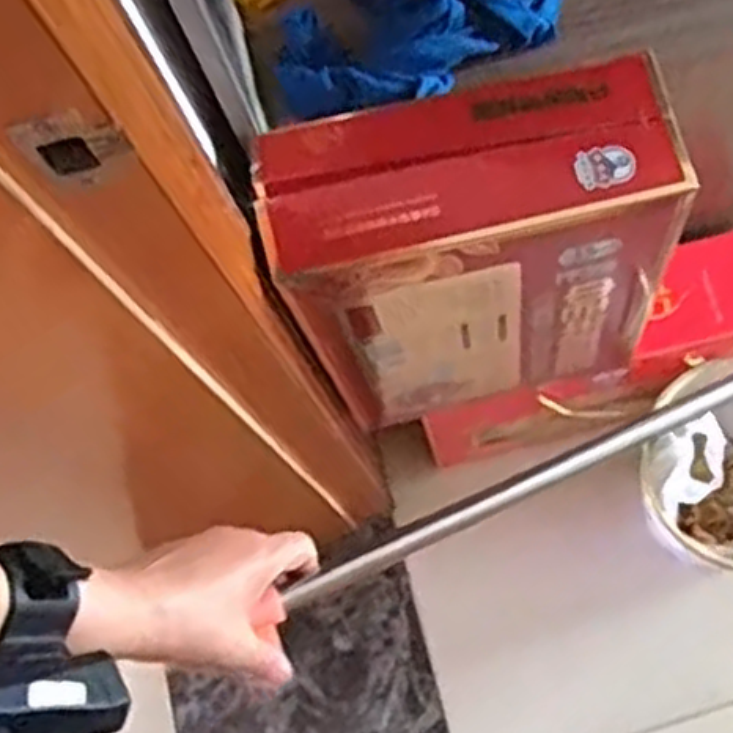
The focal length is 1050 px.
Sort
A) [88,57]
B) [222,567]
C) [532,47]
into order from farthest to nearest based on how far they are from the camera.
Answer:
[532,47], [222,567], [88,57]

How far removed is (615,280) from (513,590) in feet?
2.052

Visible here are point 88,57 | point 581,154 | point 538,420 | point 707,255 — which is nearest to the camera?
point 88,57

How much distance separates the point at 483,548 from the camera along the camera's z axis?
1317 millimetres

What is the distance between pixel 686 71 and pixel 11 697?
1.985 feet

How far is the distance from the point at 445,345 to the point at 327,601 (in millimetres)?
572

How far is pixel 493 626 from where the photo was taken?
1323 millimetres

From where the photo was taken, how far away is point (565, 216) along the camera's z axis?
0.680 metres

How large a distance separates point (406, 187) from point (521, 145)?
0.083 m

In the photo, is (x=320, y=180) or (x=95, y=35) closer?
(x=95, y=35)

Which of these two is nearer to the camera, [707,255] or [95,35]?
[95,35]

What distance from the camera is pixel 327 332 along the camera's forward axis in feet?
2.549

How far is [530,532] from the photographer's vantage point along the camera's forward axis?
130.9 centimetres

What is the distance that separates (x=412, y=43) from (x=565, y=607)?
81.0 cm

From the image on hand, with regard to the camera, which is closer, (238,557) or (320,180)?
(238,557)

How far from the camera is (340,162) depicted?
69.3cm

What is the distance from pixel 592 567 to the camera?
51.38 inches

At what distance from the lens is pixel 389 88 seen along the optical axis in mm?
730

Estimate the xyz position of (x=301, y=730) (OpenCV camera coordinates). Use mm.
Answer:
(-72, 426, 1309)

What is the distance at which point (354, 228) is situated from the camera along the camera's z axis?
677 mm

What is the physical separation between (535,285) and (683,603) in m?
0.672

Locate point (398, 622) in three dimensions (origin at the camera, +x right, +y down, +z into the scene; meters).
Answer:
(0.043, 0.309, 1.325)

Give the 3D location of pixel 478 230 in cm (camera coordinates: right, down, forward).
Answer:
(7.4, -8.9, 68.0)
